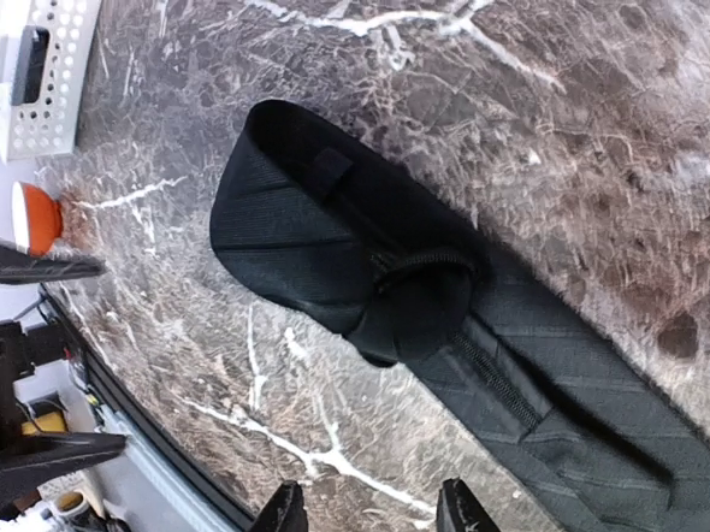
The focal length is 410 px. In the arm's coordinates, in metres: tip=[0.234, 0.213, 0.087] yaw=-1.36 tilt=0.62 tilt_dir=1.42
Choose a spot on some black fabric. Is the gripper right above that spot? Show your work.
Black fabric: pixel (321, 225)
Where the gripper would land: (477, 386)
Error right in the picture ≈ -0.040 m
Error up in the picture ≈ 0.062 m
Picture right, in the arm's axes = (cos(yaw), sin(yaw)) = (cos(-1.36), sin(-1.36)) = (0.209, -0.978)
Picture up, in the arm's axes = (-sin(yaw), cos(yaw)) = (0.978, 0.209)
Move = error right × picture right + error up × picture up = -0.040 × (0.209, -0.978) + 0.062 × (0.978, 0.209) = (0.052, 0.052) m
Target = tip + move = (0.234, 0.213) + (0.052, 0.052) = (0.286, 0.265) m
Length of the move = √(0.052² + 0.052²) = 0.074 m
Lined up (within 0.02 m)? 0.074 ≥ 0.02, so no
